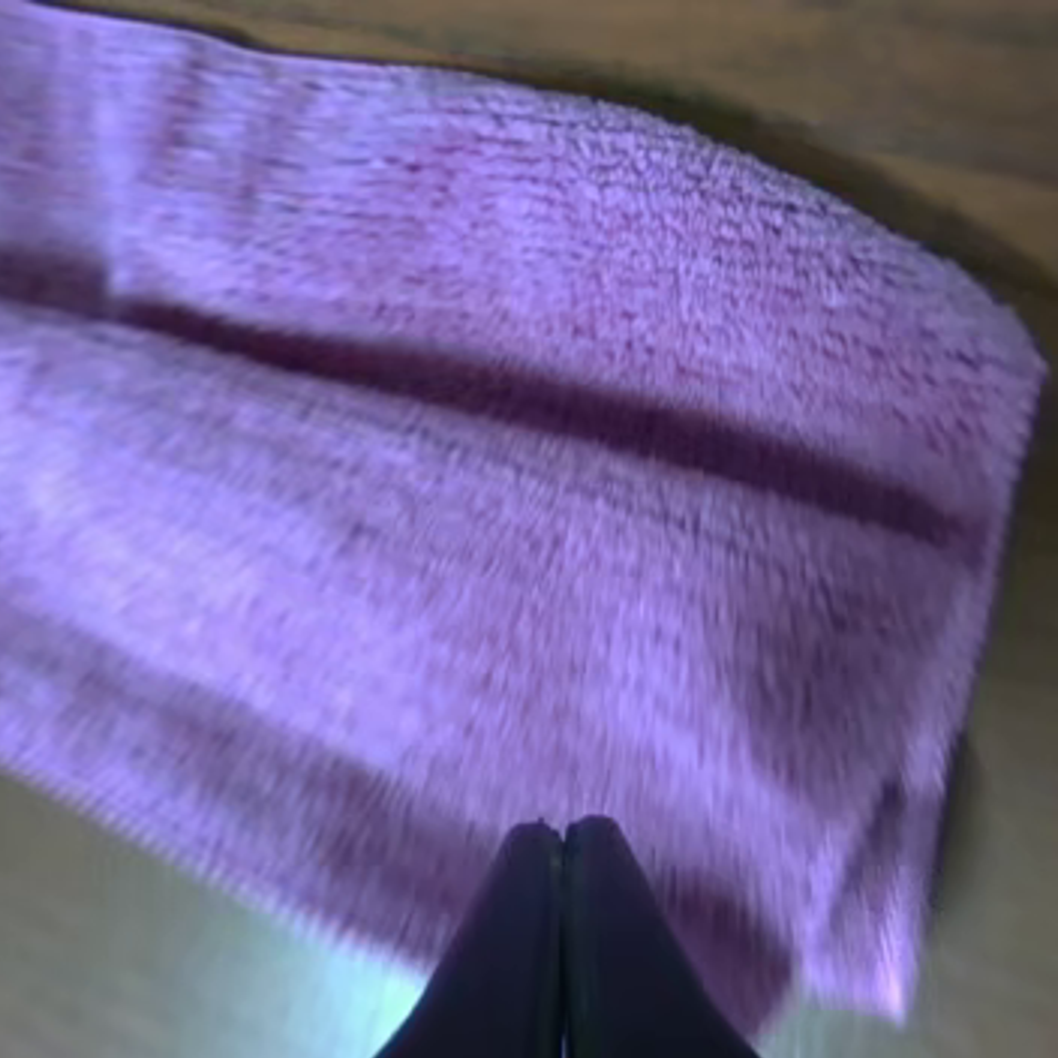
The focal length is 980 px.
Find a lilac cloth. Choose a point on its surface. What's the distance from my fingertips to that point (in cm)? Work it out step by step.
Where the fingertips would meet: pixel (548, 895), depth ≈ 9.5 cm
Lilac cloth: pixel (329, 440), depth ≈ 15.8 cm
Forward = object depth - fingertip depth = 15.8 - 9.5 = 6.3 cm
Right of the fingertips ≈ -3.6 cm
Down from the fingertips ≈ -5.0 cm
Total distance = √(forward² + right² + down²) = √(6.3² + (-3.6)² + (-5.0)²) = 8.8 cm
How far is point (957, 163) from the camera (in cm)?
14.0
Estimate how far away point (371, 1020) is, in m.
0.178
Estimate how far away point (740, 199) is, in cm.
13.8
